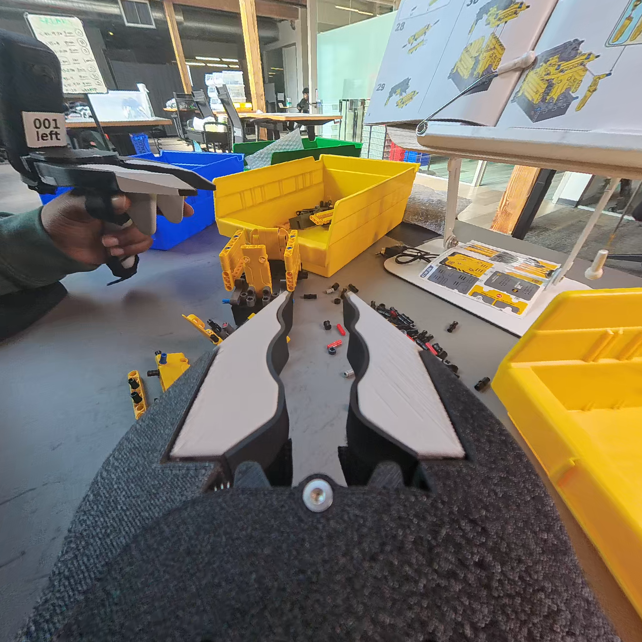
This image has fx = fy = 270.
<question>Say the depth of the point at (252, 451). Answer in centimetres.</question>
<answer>About 6.6 centimetres</answer>
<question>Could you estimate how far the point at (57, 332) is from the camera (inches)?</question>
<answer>About 11.1 inches</answer>
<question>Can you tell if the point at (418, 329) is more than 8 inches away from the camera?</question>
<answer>Yes</answer>
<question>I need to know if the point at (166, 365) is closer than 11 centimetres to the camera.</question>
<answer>No</answer>
